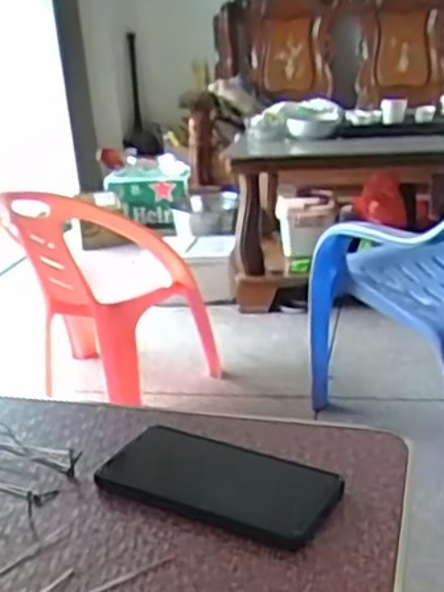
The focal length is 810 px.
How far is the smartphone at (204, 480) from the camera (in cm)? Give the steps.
Opposite edges: (112, 455), (327, 516)
Physical span across the line of sight ≈ 15.6 cm
Span in pixels = √((327 - 112)² + (516 - 455)²) = 223 px
Depth = focal length × physical span / span in pixels = 810 × 15.6 / 223 = 56.7 cm
